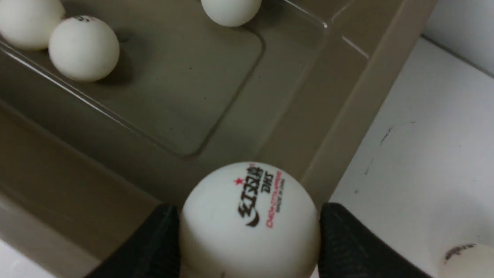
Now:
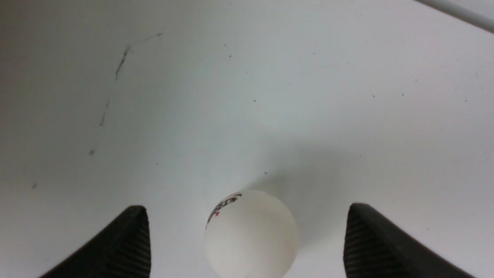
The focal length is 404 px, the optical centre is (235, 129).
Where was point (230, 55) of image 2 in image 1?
[460, 145]
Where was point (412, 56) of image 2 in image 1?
out of view
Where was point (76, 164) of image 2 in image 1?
[344, 197]
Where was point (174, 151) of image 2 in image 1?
[412, 203]
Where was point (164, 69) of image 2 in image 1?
[413, 145]
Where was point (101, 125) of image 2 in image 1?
[365, 174]
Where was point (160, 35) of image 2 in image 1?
[414, 123]
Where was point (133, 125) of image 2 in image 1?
[387, 179]
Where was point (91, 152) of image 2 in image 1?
[355, 191]
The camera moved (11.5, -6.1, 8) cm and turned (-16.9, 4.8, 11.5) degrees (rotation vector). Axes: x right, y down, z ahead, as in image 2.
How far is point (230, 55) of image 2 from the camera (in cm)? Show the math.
Match in image 1: (460, 145)
Lens distortion: small
Corrected for the turn = (460, 145) rotated by (16.9, -4.8, -11.5) degrees = (414, -17)
Parallax in x = 414 - 230 = 184 px
Pixels from centre = 414 - 235 = 179 px
Depth = (focal length * move right - pixels from centre * move ahead) / parallax = (404 * 11.5 - 179 * 8) / 184 = (4646 - 1432) / 184 = 3214 / 184 = 17.5 cm
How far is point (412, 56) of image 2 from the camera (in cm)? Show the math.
Match in image 1: out of view, so can't triangulate
Depth by eye ≈ 18.8 cm
